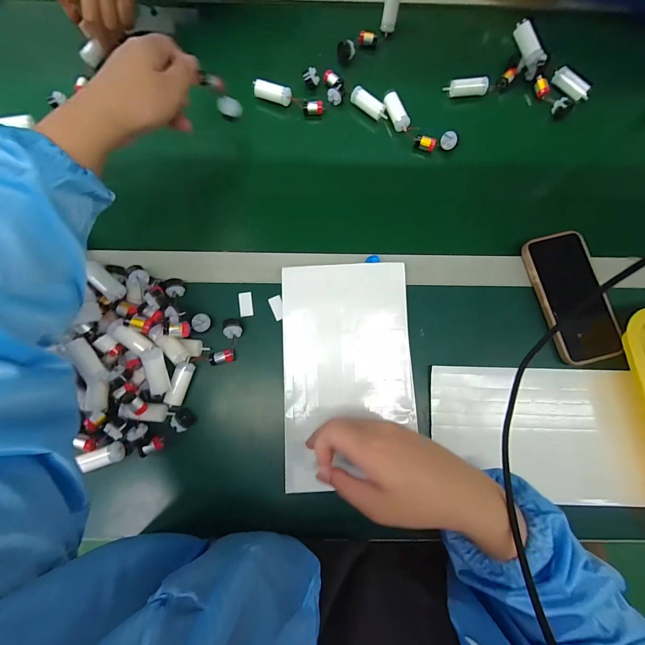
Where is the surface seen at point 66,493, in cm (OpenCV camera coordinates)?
(-18.8, 12.5, 22.9)

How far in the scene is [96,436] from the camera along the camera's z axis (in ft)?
1.134

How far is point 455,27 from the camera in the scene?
0.484 metres

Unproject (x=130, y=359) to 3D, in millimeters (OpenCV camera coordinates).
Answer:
(-213, 41, 346)

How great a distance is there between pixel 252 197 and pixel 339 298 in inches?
12.86

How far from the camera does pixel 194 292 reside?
1.286 ft

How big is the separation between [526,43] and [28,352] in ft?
2.239

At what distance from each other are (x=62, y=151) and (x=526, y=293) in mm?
507

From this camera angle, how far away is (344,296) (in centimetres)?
38.6

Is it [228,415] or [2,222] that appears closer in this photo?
[2,222]

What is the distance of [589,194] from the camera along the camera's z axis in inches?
24.47

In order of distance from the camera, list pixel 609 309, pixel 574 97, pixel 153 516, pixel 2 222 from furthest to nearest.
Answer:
pixel 574 97 → pixel 609 309 → pixel 153 516 → pixel 2 222

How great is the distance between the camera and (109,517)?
33.1 cm

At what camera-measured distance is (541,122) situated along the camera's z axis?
0.481 m

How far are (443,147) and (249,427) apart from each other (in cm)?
45.2

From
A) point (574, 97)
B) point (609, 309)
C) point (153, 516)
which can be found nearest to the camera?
point (153, 516)

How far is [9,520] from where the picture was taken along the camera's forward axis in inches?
6.83

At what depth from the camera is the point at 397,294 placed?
0.379 meters

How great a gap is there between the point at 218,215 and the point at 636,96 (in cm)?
85.1

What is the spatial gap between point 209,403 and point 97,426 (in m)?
0.120

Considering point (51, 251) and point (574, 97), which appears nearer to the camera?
point (51, 251)

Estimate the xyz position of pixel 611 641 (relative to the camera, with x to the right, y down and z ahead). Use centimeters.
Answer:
(23.5, 26.0, 25.4)

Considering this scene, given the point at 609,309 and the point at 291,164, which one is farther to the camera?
the point at 291,164
